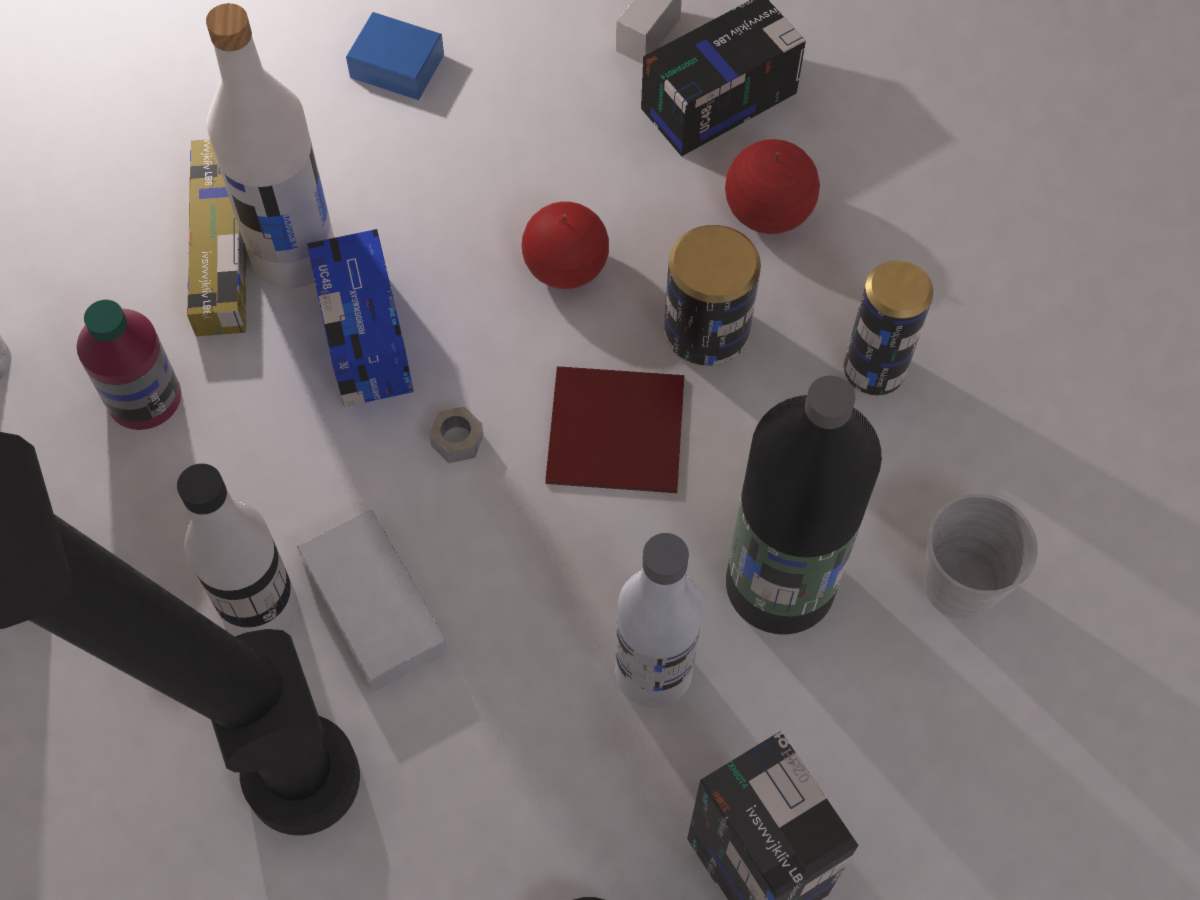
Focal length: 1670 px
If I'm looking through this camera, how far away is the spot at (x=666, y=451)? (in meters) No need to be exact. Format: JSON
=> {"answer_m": 1.4}
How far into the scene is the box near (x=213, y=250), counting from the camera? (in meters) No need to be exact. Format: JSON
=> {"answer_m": 1.4}
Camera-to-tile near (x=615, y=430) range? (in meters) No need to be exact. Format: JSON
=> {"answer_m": 1.4}
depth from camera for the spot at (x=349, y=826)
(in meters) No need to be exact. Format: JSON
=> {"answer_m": 1.2}
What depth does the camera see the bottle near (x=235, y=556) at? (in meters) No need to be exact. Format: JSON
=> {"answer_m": 1.2}
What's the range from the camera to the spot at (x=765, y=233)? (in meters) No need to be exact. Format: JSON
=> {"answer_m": 1.5}
